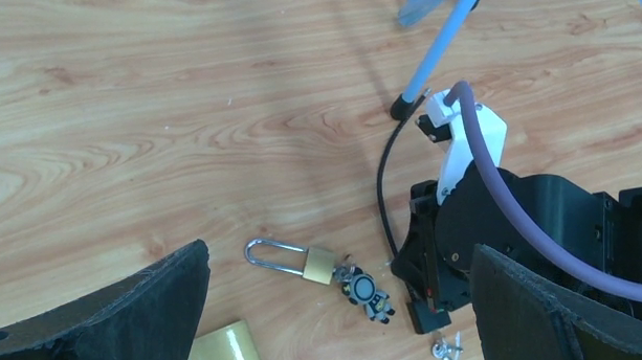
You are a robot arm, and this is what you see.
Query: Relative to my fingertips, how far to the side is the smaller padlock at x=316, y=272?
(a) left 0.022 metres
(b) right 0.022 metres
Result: (a) left 0.022 metres
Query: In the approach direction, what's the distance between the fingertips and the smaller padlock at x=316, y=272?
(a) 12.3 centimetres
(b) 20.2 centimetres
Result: (a) 12.3 centimetres
